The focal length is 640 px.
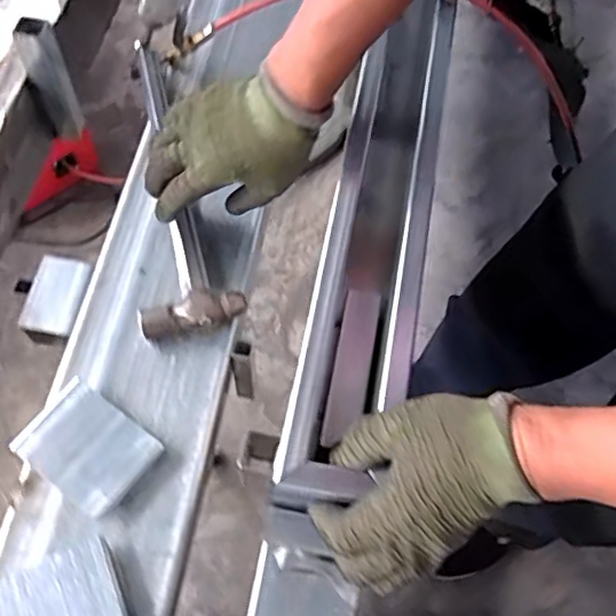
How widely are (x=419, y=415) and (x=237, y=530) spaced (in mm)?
868

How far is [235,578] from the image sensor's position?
1.143m

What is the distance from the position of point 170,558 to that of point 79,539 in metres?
0.072

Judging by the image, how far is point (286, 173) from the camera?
0.566 metres

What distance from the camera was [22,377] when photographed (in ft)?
4.221

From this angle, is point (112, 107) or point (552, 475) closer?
point (552, 475)

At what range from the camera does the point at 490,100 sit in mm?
1658

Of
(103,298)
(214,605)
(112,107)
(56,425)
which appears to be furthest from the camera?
(112,107)

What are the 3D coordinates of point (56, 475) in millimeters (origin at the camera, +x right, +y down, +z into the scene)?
(-203, 136, 522)

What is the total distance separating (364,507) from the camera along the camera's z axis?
40.7 cm

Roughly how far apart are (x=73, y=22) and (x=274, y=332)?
763mm

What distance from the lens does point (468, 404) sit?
40.6 centimetres

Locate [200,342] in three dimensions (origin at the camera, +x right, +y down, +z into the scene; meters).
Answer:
(-0.100, 0.033, 0.601)

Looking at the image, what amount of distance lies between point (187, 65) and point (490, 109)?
1.122 metres

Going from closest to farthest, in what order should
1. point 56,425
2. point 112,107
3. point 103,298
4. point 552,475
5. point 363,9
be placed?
point 552,475
point 363,9
point 56,425
point 103,298
point 112,107

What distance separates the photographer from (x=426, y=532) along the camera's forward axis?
395mm

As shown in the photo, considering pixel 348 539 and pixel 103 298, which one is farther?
pixel 103 298

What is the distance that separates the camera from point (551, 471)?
37.1 cm

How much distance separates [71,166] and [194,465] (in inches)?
41.90

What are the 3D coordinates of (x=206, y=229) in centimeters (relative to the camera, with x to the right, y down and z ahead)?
(-10.4, -8.1, 66.2)

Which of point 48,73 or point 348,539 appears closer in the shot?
point 348,539

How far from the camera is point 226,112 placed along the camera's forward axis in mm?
535

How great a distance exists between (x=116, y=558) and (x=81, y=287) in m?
0.251
